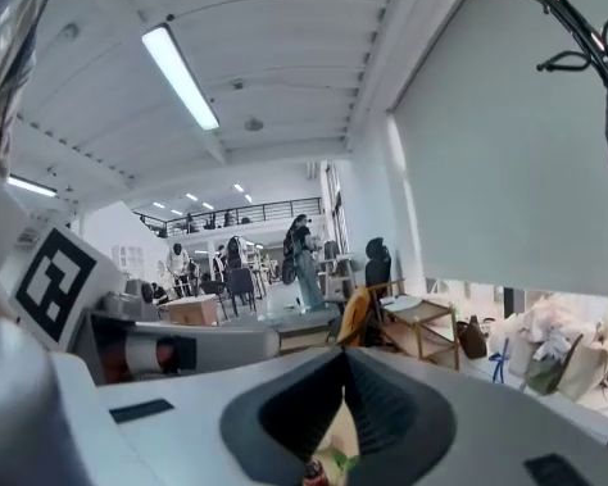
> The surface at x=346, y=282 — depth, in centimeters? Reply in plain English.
Measured from the camera, the surface at x=346, y=282 is 308 centimeters away.
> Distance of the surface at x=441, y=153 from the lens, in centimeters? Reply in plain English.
Seen from the camera, the surface at x=441, y=153 lies at a depth of 112 centimeters.
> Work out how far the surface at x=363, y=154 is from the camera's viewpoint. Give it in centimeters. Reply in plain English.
The surface at x=363, y=154 lies at roughly 229 centimeters from the camera.
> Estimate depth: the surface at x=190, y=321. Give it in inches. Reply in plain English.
Looking through the camera, the surface at x=190, y=321 is about 99 inches away.
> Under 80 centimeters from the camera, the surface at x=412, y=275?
No
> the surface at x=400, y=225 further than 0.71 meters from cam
Yes
